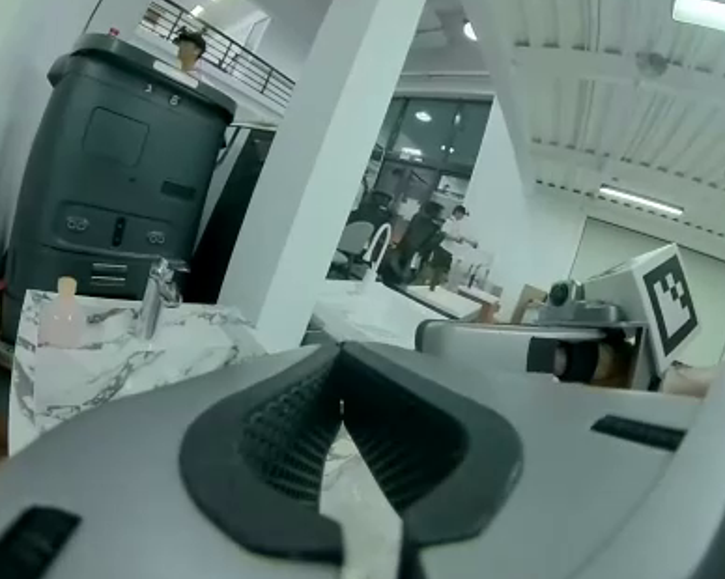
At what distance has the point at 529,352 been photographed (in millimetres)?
150

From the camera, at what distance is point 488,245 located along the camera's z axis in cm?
481.9

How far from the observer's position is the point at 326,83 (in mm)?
649

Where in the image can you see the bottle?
(68, 309)

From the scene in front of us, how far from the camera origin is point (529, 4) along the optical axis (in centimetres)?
112.9

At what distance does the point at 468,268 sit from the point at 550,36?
3.57m

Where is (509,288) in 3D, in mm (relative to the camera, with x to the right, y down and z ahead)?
(2519, 71, 4733)

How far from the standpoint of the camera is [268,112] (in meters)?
4.87

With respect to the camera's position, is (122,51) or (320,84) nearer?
(122,51)

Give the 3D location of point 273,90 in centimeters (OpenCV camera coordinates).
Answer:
(-185.9, -414.2, 475.1)

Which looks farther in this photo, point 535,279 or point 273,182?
point 535,279

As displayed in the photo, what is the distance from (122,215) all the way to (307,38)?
19.913 feet

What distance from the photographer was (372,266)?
51.32 inches

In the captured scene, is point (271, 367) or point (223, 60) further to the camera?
point (223, 60)

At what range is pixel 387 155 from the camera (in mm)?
5818

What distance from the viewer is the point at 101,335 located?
400 millimetres

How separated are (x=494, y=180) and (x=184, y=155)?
5.28 meters

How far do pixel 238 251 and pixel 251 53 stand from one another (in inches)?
225.97
